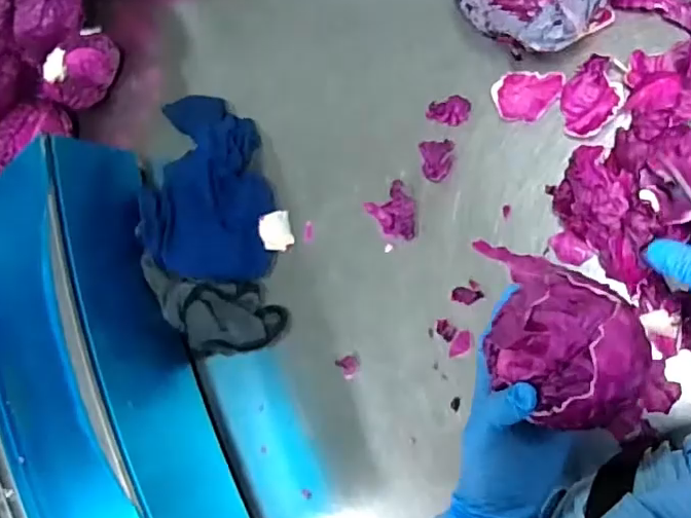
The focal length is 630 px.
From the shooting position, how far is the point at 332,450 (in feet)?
2.00

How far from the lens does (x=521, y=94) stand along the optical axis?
544 mm

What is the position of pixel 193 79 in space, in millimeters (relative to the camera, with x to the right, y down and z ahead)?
(-195, -218, 734)

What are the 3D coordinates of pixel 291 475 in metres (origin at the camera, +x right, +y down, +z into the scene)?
(-0.064, 0.217, 0.631)

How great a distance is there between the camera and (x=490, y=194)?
55.9 centimetres

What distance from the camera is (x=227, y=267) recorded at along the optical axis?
652 mm

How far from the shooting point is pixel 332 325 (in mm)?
616

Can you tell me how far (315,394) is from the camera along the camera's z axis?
62.0cm

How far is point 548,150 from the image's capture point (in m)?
0.54

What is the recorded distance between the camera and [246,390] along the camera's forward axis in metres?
0.65

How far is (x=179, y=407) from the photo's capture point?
625 mm
